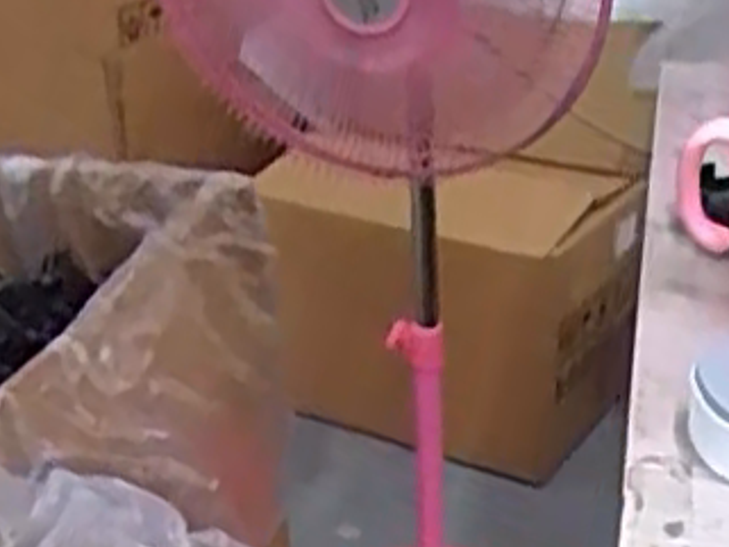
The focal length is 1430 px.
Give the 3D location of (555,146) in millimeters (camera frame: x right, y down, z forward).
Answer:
(218, -145, 1626)

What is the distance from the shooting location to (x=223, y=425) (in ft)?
4.371

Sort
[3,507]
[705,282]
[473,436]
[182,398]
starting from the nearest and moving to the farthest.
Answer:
[705,282], [3,507], [182,398], [473,436]

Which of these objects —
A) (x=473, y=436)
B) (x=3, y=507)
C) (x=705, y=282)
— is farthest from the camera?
(x=473, y=436)

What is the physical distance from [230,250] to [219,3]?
27.1cm

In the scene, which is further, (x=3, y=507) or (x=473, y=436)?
(x=473, y=436)

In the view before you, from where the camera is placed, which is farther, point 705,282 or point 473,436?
point 473,436

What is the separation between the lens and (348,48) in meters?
1.095

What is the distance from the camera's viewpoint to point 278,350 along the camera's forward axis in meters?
1.413

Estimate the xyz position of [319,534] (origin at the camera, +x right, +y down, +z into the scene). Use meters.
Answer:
(-0.051, 0.299, 1.641)

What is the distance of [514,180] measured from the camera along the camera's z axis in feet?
5.741

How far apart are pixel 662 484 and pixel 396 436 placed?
4.378ft

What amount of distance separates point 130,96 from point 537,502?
71.5 cm

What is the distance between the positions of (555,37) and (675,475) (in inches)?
27.91

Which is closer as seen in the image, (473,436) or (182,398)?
(182,398)

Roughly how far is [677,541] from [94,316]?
771mm

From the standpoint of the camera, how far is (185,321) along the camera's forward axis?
4.146ft

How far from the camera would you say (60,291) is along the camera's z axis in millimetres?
1507

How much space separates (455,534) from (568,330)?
0.300 m

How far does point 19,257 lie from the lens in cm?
152.2

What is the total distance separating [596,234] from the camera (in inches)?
63.18

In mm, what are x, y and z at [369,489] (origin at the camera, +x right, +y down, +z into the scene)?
(6, 245, 1627)

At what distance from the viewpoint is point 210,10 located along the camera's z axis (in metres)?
1.178
